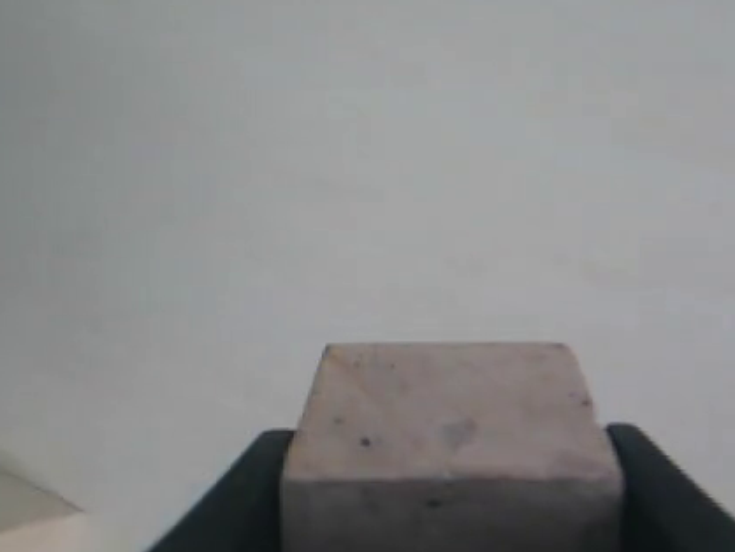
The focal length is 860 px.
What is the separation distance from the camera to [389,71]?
0.287 meters

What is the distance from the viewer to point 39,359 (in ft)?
1.110

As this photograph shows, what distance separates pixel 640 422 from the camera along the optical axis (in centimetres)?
25.8

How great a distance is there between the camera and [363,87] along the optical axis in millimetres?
291

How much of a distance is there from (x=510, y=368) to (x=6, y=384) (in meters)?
0.276

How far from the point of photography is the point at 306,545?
0.307ft

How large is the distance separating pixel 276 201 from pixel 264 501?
216mm

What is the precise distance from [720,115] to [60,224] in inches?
9.29

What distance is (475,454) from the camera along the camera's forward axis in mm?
95

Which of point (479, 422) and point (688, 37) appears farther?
point (688, 37)

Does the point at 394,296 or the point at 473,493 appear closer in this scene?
the point at 473,493

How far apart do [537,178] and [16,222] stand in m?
0.199

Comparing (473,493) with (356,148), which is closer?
(473,493)

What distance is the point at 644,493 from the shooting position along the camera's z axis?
0.090 metres

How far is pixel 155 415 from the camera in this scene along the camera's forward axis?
320mm

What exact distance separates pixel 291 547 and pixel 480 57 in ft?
0.696

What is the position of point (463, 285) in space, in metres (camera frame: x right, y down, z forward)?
(0.031, 0.003, 0.278)

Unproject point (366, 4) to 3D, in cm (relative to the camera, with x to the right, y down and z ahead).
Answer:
(0.0, -9.1, 29.0)

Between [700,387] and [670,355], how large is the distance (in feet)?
0.041

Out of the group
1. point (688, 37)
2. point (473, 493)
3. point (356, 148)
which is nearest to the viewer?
point (473, 493)

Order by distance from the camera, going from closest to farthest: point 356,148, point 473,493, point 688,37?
point 473,493 → point 688,37 → point 356,148

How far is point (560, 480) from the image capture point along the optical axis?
0.295 feet

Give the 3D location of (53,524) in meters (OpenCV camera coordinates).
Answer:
(-0.113, 0.090, 0.330)
